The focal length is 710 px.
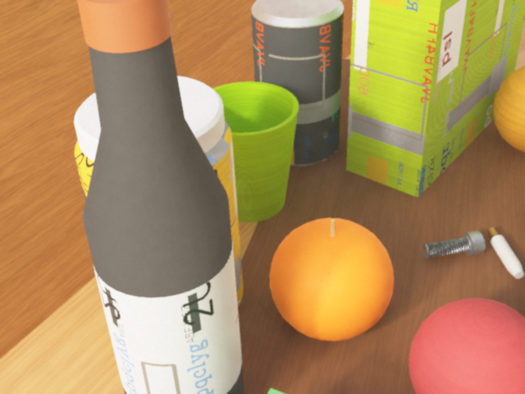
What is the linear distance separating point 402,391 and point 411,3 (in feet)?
0.764

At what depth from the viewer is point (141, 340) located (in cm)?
30.1

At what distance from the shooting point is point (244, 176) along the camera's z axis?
472mm

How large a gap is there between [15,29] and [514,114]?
45.6cm

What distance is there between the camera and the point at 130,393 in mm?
335

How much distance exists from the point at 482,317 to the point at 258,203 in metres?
0.197

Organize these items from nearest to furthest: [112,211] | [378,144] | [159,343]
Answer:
[112,211]
[159,343]
[378,144]

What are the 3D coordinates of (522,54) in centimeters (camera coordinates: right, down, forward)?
(25.5, -13.9, 69.7)

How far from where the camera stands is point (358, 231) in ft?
1.291

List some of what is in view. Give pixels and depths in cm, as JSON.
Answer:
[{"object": "can", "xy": [303, 67], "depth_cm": 50.1}, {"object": "plug", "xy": [505, 254], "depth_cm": 45.5}]

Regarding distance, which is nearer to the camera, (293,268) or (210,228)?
(210,228)

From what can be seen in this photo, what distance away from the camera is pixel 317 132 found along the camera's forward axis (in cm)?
53.5

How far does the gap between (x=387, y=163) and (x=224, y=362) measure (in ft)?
0.802

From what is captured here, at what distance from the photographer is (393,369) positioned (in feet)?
1.294

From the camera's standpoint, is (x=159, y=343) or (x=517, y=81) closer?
(x=159, y=343)

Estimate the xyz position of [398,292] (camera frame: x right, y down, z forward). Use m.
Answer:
(0.084, 0.059, 0.442)

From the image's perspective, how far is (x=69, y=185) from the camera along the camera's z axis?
80.0 centimetres

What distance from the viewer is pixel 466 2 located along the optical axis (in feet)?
1.514
